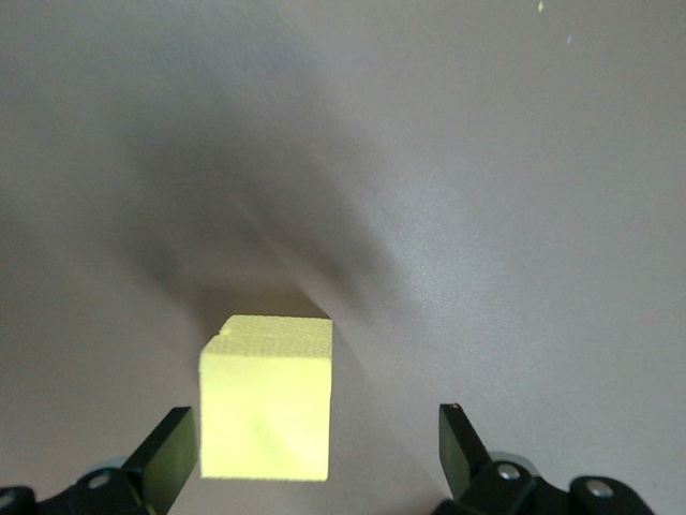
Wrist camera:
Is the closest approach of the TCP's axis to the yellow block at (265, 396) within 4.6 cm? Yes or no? yes
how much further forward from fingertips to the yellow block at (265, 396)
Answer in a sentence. The along-axis distance from the fingertips to the yellow block at (265, 396) works out to 1.9 cm.
